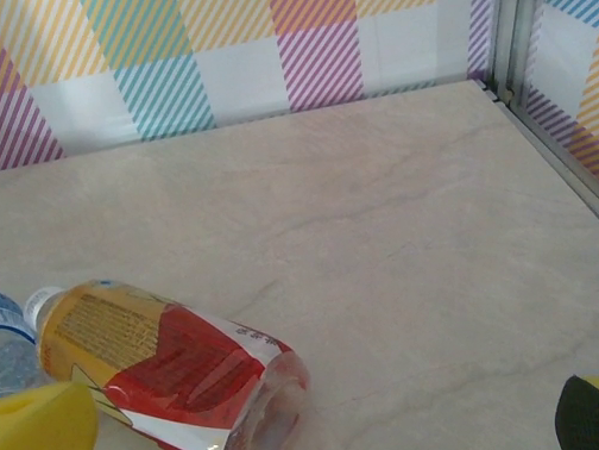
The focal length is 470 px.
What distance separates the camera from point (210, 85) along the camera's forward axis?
0.515 meters

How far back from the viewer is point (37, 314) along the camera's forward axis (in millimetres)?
287

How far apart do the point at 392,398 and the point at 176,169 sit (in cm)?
31.6

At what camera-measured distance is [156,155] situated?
19.74 inches

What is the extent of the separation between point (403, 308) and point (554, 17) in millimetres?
354

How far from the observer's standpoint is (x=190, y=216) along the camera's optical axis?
16.21 inches

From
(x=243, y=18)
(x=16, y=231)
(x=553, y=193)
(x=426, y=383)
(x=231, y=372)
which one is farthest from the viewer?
(x=243, y=18)

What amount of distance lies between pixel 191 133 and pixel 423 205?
0.279 metres

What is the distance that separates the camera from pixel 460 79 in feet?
1.795

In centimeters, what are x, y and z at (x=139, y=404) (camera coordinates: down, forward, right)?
(8.2, 21.5, -7.3)

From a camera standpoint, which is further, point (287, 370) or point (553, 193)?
point (553, 193)

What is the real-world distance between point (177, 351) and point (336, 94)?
0.392 m

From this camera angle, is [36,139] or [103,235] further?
[36,139]

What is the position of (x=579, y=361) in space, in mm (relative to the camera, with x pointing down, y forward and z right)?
(76, 253, 157)

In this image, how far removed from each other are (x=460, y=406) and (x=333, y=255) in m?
0.140

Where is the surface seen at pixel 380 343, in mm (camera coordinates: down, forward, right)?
(72, 284, 50)

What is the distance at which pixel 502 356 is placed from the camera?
0.865 feet

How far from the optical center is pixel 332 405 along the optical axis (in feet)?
0.852

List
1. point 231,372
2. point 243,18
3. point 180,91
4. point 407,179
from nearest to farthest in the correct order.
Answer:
point 231,372 < point 407,179 < point 243,18 < point 180,91

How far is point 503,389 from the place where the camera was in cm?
24.8

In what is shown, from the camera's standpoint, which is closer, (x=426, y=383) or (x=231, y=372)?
(x=231, y=372)

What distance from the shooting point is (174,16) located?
466 millimetres

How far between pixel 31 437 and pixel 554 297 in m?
0.293
